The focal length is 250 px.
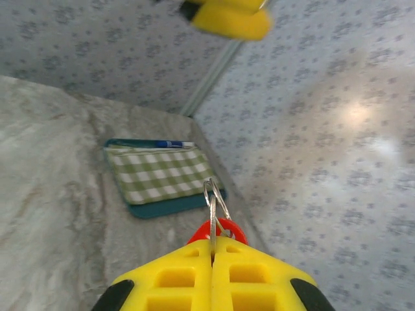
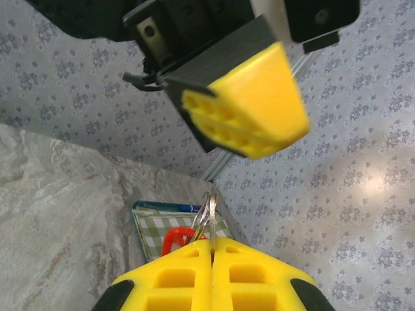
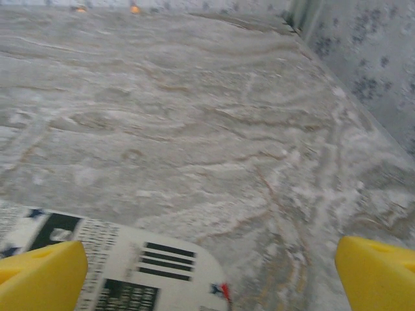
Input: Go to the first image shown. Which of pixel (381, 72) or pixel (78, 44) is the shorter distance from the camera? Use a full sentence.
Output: Of pixel (78, 44) and pixel (381, 72), the one nearer the lens is pixel (381, 72).
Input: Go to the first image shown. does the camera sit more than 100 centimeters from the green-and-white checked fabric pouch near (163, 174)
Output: no
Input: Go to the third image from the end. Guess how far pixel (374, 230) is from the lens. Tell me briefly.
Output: Looking through the camera, pixel (374, 230) is about 51.9 centimeters away.
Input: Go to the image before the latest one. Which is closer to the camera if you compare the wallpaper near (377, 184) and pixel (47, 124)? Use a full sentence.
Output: Out of the wallpaper near (377, 184) and pixel (47, 124), closest to the camera is the wallpaper near (377, 184).
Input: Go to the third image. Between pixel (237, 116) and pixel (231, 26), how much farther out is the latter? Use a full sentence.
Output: The depth of pixel (231, 26) exceeds that of pixel (237, 116) by 12.5 centimeters.
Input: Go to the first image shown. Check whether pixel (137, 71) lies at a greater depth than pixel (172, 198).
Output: yes
